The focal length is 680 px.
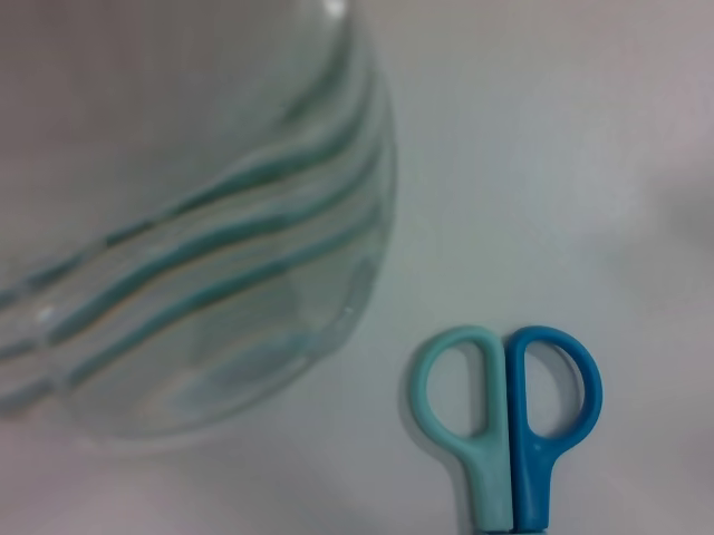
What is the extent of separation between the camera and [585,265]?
7.89 inches

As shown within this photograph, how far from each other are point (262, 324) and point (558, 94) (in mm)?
113

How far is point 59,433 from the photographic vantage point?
17.2 cm

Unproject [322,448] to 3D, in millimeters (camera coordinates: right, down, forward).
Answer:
(-7, 47, 181)

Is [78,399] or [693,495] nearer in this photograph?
[78,399]

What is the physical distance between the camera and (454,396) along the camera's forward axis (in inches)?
7.43

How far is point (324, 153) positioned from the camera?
19.0 cm

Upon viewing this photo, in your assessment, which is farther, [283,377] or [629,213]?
[629,213]

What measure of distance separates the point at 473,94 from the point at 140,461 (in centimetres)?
13.9

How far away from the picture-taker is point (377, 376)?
0.610 feet

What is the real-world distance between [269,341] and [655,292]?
11.4cm

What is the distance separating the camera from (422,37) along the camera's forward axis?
8.01 inches

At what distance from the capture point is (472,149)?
201mm

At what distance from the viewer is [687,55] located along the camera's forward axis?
0.712 ft

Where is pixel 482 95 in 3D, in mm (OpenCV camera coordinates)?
(40, -53, 204)

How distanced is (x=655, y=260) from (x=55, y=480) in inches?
6.94

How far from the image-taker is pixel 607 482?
192 millimetres

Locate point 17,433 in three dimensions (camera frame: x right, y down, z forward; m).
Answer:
(-0.082, 0.040, 0.170)

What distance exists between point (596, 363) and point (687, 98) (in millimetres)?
90

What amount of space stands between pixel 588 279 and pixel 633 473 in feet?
0.183
